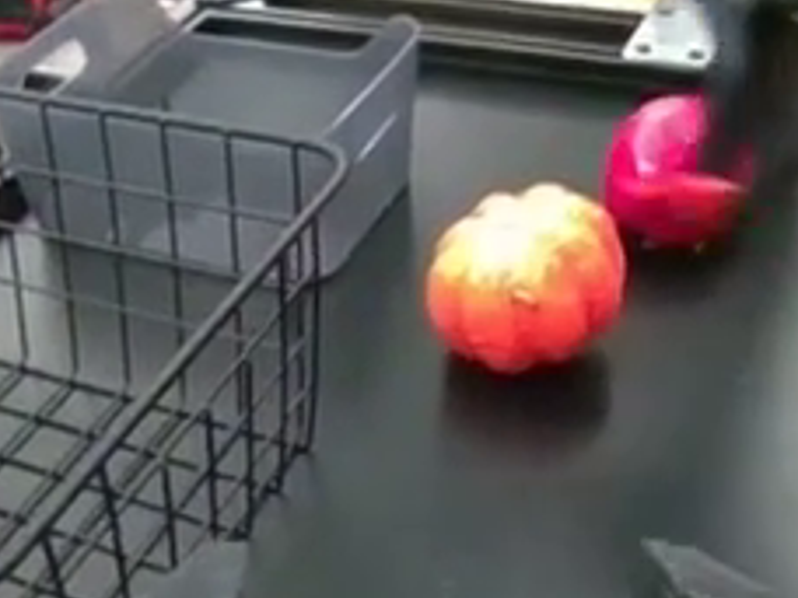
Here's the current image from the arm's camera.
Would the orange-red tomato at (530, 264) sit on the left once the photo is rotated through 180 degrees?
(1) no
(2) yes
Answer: 2
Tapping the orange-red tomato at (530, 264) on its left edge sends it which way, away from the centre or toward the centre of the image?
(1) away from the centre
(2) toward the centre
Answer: 1
